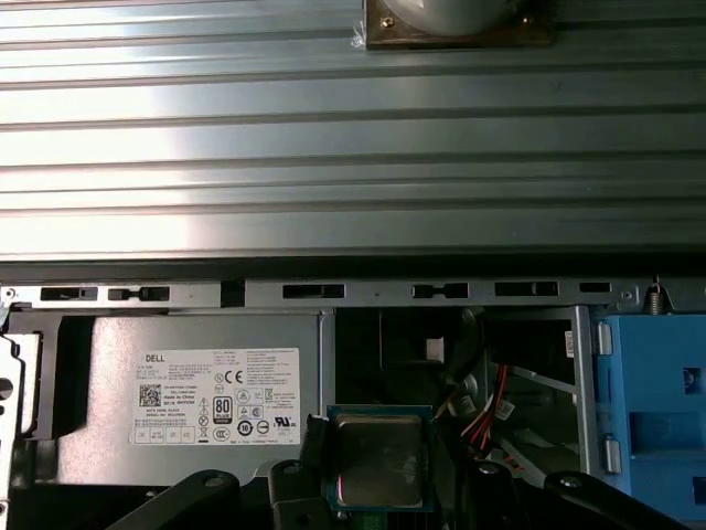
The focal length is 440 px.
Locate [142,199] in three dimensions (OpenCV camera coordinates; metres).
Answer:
(-0.183, -0.063, 0.378)

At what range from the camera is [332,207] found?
14.51 inches

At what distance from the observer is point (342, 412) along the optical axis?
15.5cm

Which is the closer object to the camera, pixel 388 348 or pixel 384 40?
pixel 388 348

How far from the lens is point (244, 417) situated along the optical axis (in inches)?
7.69

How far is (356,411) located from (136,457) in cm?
11.3

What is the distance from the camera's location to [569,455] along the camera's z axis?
25.4 centimetres

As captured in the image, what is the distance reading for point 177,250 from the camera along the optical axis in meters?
0.371

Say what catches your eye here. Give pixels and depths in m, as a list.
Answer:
- cpu (378, 462): 0.152 m

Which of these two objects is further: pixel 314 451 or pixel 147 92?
pixel 147 92

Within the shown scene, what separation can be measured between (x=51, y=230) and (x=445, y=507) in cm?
40.1

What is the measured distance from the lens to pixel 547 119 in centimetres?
36.8

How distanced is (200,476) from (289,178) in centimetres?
30.1

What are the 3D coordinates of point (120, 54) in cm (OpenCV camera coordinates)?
(-21.3, -19.8, 39.6)

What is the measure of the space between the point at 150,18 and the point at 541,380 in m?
0.444

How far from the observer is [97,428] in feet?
0.649

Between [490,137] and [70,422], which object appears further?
[490,137]

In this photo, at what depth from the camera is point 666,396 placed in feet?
0.578
